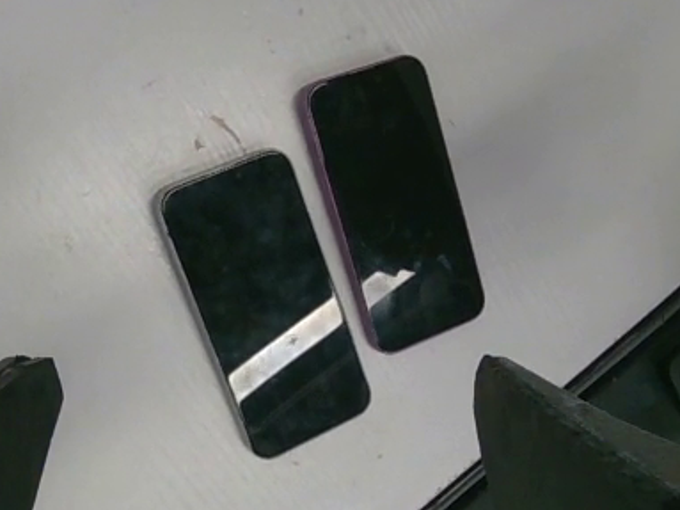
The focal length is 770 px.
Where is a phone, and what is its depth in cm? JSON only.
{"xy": [238, 228], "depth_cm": 37.7}
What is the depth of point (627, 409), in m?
0.472
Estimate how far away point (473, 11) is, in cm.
41.9
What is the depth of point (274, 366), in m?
0.390
